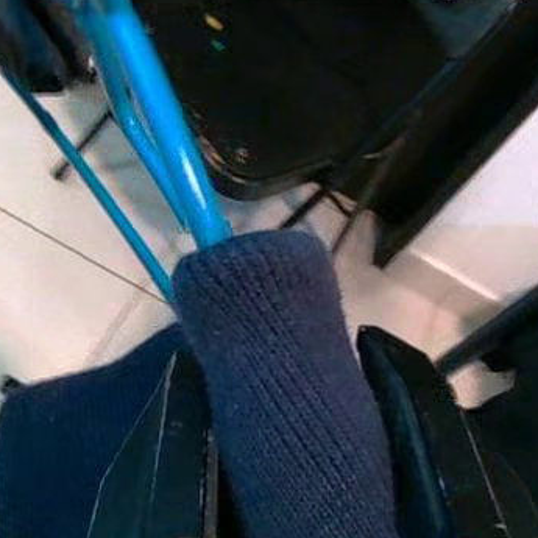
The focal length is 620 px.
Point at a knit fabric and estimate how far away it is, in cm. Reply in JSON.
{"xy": [300, 432], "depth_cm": 7.0}
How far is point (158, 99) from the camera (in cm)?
8.5
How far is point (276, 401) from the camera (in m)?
0.070
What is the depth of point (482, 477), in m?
0.071
